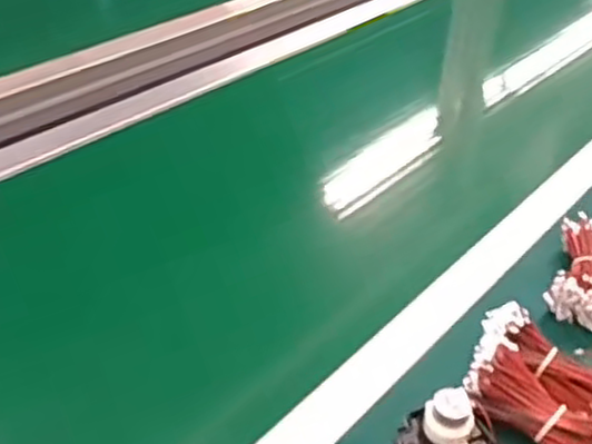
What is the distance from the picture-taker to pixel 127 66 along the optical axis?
4.966 ft

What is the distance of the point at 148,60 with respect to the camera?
5.003ft

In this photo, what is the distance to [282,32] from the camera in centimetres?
164.1

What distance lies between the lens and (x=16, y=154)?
1.40 m

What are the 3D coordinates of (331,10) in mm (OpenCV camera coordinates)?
(72, -434, 1647)

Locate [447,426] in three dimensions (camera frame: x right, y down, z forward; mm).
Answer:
(96, 128, 518)

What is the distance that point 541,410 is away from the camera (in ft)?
1.93

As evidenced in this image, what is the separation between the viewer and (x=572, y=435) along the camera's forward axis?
1.866ft

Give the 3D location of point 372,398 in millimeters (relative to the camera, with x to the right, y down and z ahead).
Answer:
(60, 136, 643)

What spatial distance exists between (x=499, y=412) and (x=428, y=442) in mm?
89

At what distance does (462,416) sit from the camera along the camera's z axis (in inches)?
20.56

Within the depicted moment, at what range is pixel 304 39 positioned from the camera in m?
1.66

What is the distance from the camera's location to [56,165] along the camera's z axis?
56.22 inches
